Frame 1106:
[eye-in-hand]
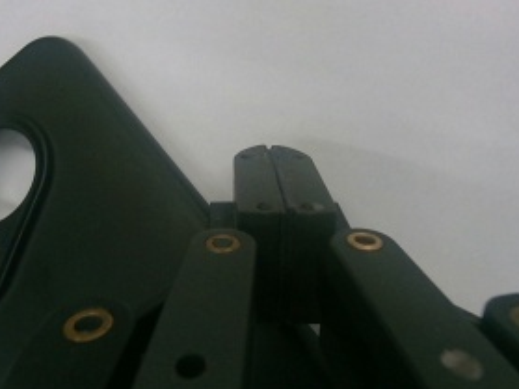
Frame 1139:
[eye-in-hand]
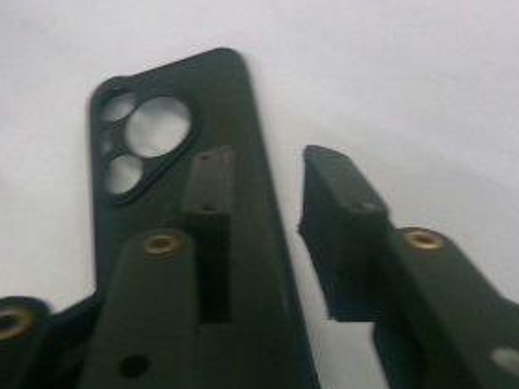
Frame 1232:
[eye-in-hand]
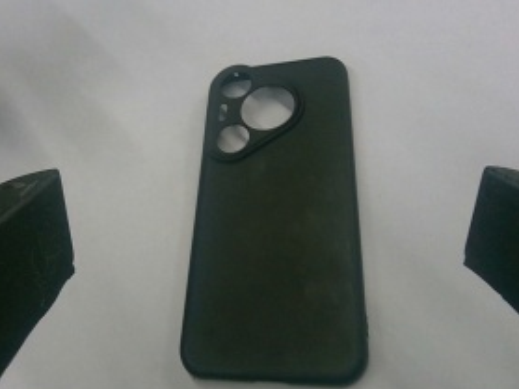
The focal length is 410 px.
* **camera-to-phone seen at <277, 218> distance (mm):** 189
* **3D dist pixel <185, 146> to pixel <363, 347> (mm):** 139
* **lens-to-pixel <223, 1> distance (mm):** 277
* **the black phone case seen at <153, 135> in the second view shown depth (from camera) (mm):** 182
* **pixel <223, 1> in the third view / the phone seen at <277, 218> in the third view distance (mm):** 173
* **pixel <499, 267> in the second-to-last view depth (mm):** 137
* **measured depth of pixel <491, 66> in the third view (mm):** 210
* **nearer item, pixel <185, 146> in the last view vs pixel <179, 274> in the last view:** pixel <179, 274> in the last view
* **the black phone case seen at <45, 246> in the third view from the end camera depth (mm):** 98
